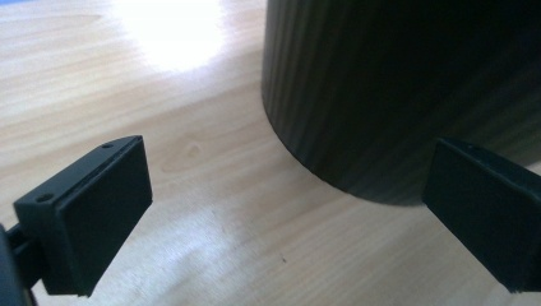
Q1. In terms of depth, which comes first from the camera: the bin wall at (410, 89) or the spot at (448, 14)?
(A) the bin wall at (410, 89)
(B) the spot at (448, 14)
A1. B

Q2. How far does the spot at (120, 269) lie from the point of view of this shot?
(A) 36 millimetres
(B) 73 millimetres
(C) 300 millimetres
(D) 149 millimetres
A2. D

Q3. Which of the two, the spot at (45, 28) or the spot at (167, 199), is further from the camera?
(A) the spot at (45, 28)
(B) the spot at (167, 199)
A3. A

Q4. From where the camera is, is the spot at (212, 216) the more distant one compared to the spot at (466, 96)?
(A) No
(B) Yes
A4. B

